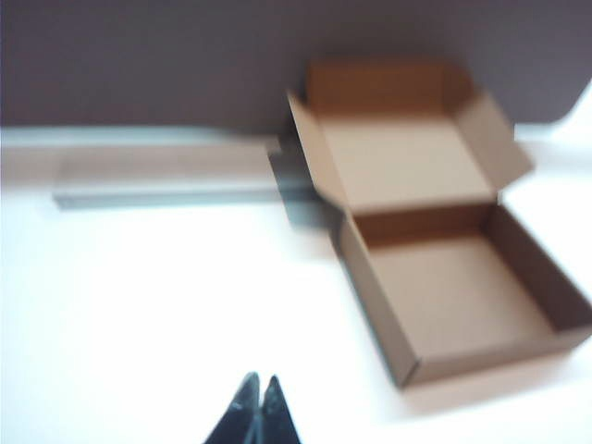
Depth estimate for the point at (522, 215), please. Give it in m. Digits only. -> 0.609
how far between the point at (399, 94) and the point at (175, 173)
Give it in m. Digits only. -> 0.345
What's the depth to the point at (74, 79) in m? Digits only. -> 0.564
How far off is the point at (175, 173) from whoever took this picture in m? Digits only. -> 0.598
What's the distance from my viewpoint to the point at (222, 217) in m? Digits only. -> 0.541
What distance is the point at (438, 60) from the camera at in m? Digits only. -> 0.612
